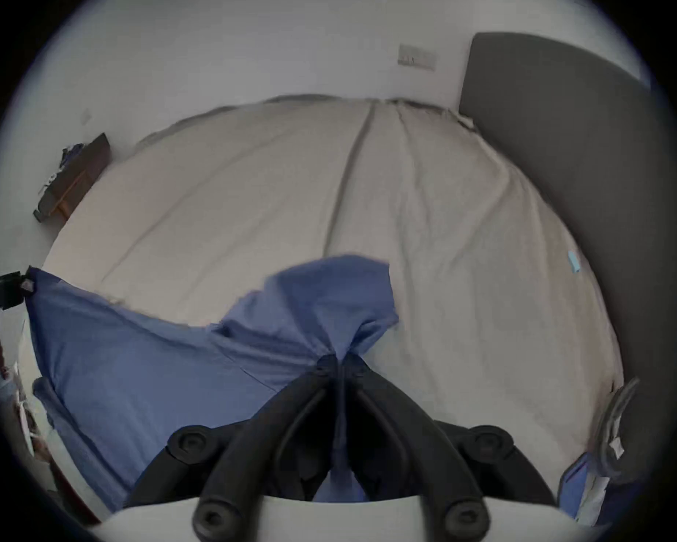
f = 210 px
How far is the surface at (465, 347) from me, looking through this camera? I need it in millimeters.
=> Around 182 millimeters.
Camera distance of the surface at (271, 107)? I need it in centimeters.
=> 67 centimeters, roughly.
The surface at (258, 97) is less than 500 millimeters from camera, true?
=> No.
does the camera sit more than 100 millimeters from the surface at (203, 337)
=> Yes.
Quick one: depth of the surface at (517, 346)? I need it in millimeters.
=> Looks like 176 millimeters.
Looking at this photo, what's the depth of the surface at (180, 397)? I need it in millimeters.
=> Close to 142 millimeters.
